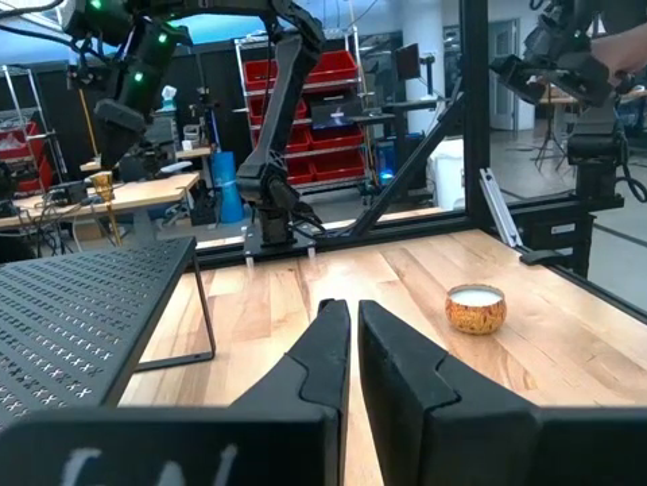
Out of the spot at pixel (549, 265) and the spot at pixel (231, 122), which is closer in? The nearer one is the spot at pixel (549, 265).
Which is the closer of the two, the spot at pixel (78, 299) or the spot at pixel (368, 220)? The spot at pixel (78, 299), I think.
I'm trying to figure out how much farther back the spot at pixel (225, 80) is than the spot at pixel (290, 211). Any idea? 3657 mm, approximately.
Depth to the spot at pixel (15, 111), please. Estimated at 3807 mm.
